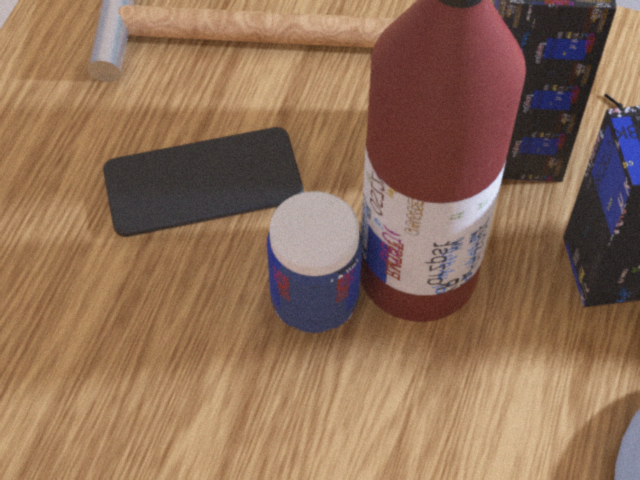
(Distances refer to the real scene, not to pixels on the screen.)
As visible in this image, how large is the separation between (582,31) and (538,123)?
100 mm

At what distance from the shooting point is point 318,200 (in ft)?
2.598

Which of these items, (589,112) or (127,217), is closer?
(127,217)

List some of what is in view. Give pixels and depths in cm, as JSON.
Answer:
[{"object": "phone", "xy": [201, 181], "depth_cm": 90.5}, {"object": "box", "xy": [553, 79], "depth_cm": 81.2}]

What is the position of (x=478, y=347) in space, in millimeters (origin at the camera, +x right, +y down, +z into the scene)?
(112, 76, 842)

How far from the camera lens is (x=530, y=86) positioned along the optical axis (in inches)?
32.27

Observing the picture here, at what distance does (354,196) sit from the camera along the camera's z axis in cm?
90.9

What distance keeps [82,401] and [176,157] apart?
0.207 metres

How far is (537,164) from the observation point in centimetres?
89.7

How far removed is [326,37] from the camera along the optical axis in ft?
3.177

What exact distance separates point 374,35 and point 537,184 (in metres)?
0.182

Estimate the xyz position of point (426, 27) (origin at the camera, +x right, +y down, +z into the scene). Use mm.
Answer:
(57, -113, 633)

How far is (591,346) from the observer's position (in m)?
0.842

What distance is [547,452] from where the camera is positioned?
31.53 inches

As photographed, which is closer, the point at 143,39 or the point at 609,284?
the point at 609,284

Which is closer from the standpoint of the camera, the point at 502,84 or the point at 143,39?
the point at 502,84

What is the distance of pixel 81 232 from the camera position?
0.891 meters

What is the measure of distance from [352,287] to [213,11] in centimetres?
29.3
